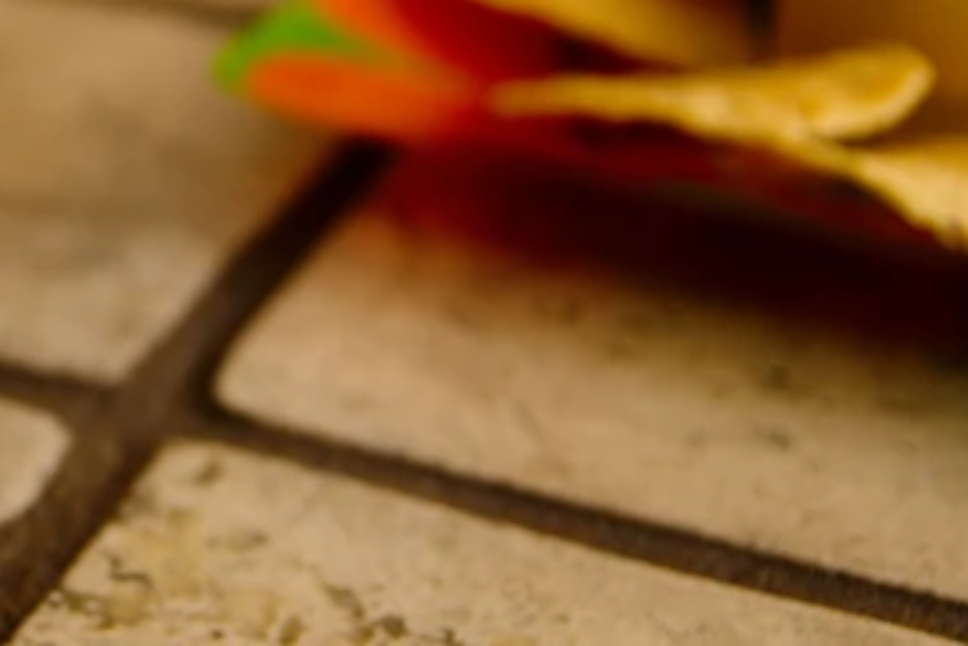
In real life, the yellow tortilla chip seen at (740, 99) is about 6 centimetres long.
